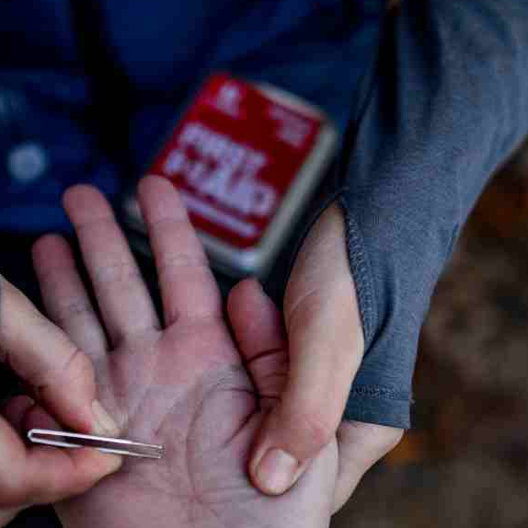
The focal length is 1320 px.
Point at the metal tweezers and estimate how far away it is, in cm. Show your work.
Location: (96, 442)
Edges: (27, 434), (162, 452)
Span in pixels = sqrt((162 - 27)^2 + (452 - 434)^2) = 136 px
Actual span ≈ 5.7 cm
Distance from the camera = focal length * actual span / span in pixels = 1320 * 5.7 / 136 = 55.3 cm
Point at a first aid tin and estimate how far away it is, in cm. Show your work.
Location: (244, 169)
Edges: (212, 264), (272, 86)
Span in pixels = sqrt((272 - 212)^2 + (264 - 86)^2) = 188 px
Actual span ≈ 9.7 cm
Distance from the camera = focal length * actual span / span in pixels = 1320 * 9.7 / 188 = 68.1 cm
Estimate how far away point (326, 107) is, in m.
0.71
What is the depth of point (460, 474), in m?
0.90
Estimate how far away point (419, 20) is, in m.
0.64
